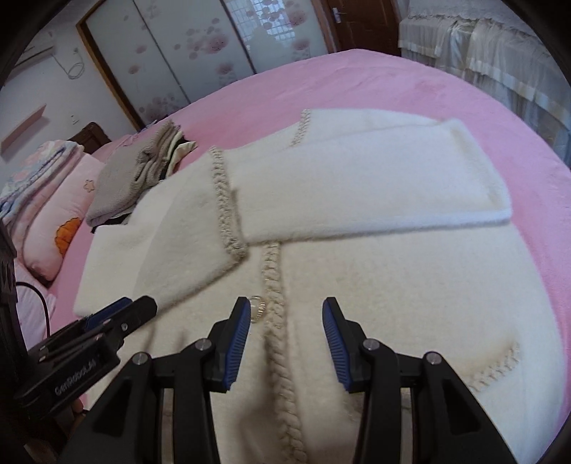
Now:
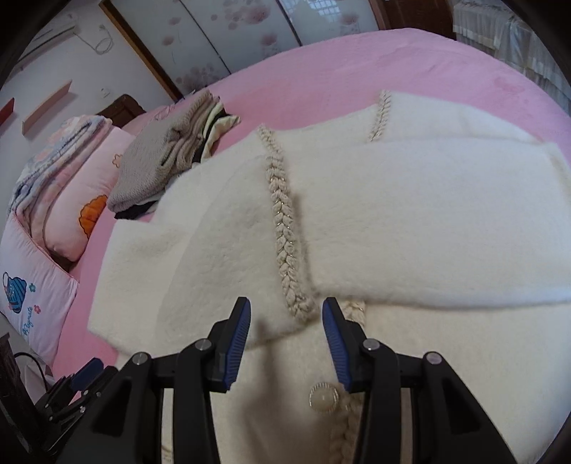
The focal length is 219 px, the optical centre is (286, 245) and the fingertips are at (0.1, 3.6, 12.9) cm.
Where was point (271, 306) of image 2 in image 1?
[215, 252]
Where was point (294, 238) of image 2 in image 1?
[230, 208]
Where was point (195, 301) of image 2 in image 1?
[164, 260]
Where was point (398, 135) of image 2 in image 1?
[312, 140]
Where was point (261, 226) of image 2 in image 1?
[209, 204]
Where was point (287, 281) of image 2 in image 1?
[224, 232]
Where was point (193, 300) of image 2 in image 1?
[163, 260]
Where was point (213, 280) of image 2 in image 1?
[177, 244]
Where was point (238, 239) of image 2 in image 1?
[193, 215]
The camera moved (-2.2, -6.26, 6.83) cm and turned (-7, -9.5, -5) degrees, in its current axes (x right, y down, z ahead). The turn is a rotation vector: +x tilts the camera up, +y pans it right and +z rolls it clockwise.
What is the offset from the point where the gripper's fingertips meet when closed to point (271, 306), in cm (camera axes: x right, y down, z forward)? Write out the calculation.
In image 1: (215, 252)
Lens distortion: small
With the camera's turn undone = (215, 252) rotated by (7, 9.5, 5) degrees = (254, 221)
Disparity in y = 221 − 306 = -85 px
Pixels from centre = 221 − 245 = -24 px
Depth = (focal length × move down − pixels from centre × move ahead) / disparity = (219 × (-6.26) − (-24) × 6.83) / (-85) = (-1370.94 − (-163.92)) / (-85) = -1207.02 / (-85) = 14.2 cm
Right of the camera = (x − centre x) × depth / focal length = (271 − 286) × 14.2 / 219 = -1.0 cm
Down from the camera = (y − centre y) × depth / focal length = (306 − 245) × 14.2 / 219 = 4.0 cm
Offset = (right, down, depth) − fingertips = (-1.0, 4.0, 14.2) − (0.1, 3.6, 12.9) = (-1.1, 0.4, 1.3) cm
If I closed now, would that point be between the fingertips? maybe
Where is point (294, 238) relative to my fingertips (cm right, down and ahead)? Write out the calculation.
In image 1: (230, 208)
Lens distortion: small
With the camera's turn undone = (230, 208) rotated by (7, 9.5, 5) degrees = (271, 178)
Disparity in y = 178 − 238 = -60 px
Pixels from centre = 178 − 245 = -67 px
Depth = (focal length × move down − pixels from centre × move ahead) / disparity = (219 × (-6.26) − (-67) × 6.83) / (-60) = (-1370.94 − (-457.61)) / (-60) = -913.33 / (-60) = 15.2 cm
Right of the camera = (x − centre x) × depth / focal length = (294 − 286) × 15.2 / 219 = 0.6 cm
Down from the camera = (y − centre y) × depth / focal length = (238 − 245) × 15.2 / 219 = -0.5 cm
Offset = (right, down, depth) − fingertips = (0.6, -0.5, 15.2) − (0.1, 3.6, 12.9) = (0.5, -4.1, 2.3) cm
If I closed now, would that point be between the fingertips? no
